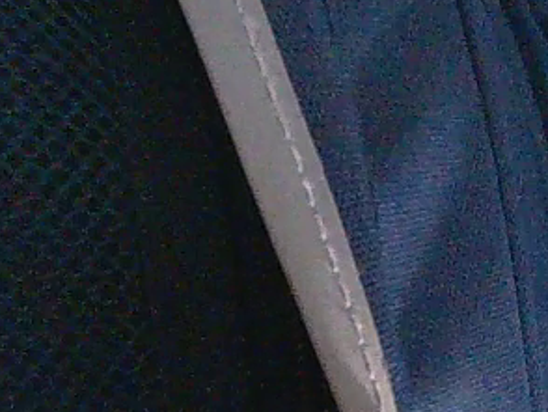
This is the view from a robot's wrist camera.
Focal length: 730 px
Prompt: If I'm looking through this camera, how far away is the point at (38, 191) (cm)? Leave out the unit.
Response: 8.8

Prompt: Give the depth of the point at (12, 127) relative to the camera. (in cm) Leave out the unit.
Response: 9.0

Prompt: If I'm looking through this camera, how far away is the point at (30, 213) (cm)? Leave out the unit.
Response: 8.7

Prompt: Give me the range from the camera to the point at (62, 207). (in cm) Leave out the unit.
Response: 8.8

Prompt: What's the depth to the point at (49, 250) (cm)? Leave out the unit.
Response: 8.7

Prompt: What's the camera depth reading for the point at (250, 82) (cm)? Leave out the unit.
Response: 7.8

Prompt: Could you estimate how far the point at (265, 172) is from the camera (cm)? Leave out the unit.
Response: 7.7

